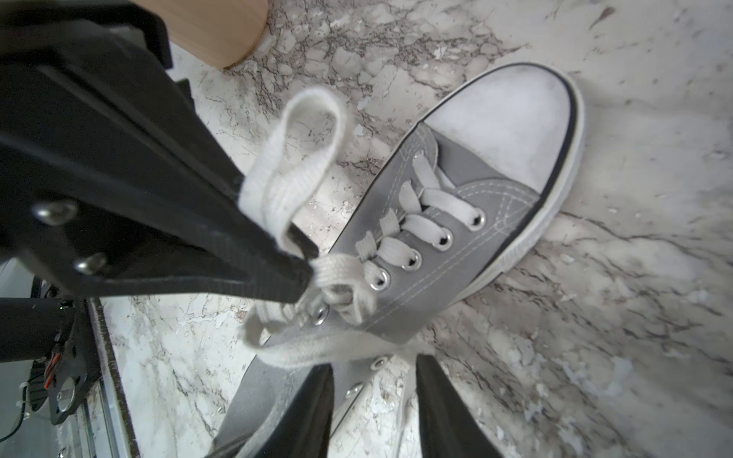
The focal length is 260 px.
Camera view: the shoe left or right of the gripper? right
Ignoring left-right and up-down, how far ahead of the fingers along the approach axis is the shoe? ~1.8 in
